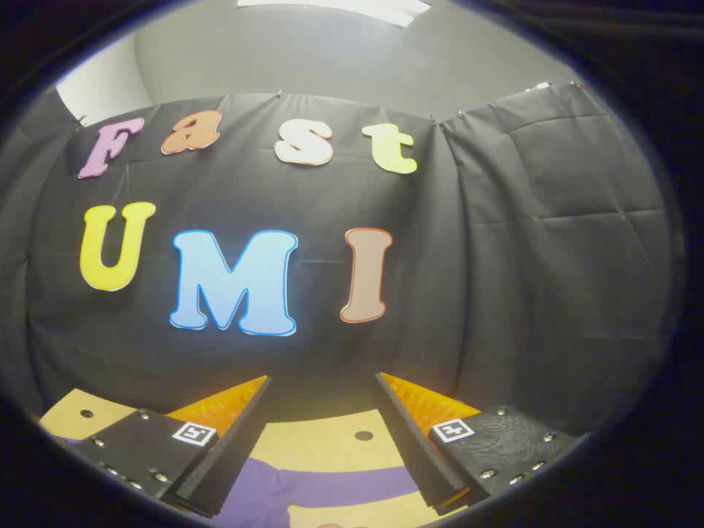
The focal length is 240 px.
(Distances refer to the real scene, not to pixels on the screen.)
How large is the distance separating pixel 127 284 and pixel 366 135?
47.47 inches

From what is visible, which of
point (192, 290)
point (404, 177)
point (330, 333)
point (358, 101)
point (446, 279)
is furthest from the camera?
point (358, 101)

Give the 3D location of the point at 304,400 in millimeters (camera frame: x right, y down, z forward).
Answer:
(-138, 501, 631)

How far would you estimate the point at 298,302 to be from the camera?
2.098ft

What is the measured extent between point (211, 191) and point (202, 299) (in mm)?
396

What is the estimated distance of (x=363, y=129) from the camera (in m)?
1.010

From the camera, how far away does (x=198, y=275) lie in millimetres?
531

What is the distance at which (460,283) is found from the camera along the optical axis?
802mm

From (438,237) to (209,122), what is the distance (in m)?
1.103

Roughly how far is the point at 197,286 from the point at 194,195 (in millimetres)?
342

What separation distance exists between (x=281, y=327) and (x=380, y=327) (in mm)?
332

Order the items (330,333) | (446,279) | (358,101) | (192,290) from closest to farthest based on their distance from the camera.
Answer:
1. (192,290)
2. (330,333)
3. (446,279)
4. (358,101)

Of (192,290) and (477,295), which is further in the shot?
(477,295)

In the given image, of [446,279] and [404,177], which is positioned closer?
[446,279]

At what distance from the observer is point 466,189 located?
38.23 inches

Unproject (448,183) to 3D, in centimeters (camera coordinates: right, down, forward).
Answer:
(46.6, -42.8, 99.6)

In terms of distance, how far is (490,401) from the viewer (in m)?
0.551

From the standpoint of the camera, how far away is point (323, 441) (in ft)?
1.521

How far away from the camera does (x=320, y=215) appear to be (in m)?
0.732

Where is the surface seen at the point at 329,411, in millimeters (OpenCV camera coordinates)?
(-59, 574, 660)

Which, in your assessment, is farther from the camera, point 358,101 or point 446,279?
point 358,101

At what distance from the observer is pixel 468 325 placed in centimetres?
74.2

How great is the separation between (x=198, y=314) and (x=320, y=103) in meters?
1.310
